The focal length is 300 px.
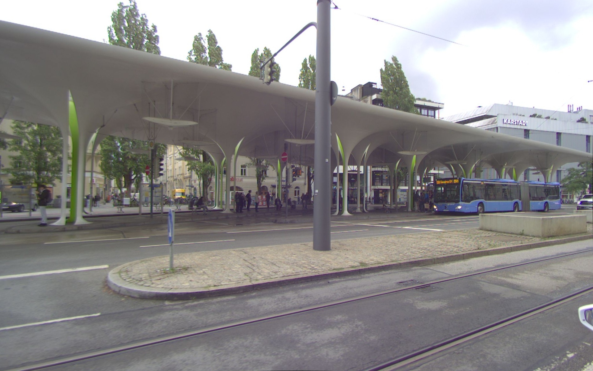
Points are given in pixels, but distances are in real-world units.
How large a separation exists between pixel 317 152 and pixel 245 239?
391 cm

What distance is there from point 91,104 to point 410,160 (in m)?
27.0

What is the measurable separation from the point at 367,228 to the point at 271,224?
4753 mm

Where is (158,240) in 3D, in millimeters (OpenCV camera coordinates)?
(-4367, 1570, 9453)

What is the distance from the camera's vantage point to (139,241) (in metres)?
8.91

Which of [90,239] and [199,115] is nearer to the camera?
[90,239]

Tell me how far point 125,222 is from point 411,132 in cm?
2238

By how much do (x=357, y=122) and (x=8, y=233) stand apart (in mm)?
18448

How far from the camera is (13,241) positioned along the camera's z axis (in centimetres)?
937

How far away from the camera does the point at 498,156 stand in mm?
41926

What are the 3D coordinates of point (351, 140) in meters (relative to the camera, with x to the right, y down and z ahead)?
(3.83, -3.29, 22.23)

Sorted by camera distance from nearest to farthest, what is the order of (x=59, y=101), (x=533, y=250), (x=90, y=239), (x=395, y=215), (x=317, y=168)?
(x=317, y=168)
(x=533, y=250)
(x=90, y=239)
(x=59, y=101)
(x=395, y=215)

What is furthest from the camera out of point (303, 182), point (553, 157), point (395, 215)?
point (303, 182)

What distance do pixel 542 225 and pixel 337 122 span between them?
13.1 m

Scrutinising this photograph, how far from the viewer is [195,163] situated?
148ft

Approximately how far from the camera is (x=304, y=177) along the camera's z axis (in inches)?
2290

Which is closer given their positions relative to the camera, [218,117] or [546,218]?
[546,218]

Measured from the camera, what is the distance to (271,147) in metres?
39.8

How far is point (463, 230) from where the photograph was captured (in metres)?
10.7

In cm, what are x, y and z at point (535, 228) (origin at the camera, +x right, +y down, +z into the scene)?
(780, 129, 1003)

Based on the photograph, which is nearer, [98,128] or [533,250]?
[533,250]

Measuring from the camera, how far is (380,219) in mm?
17628

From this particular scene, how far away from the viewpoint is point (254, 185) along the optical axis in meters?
54.8
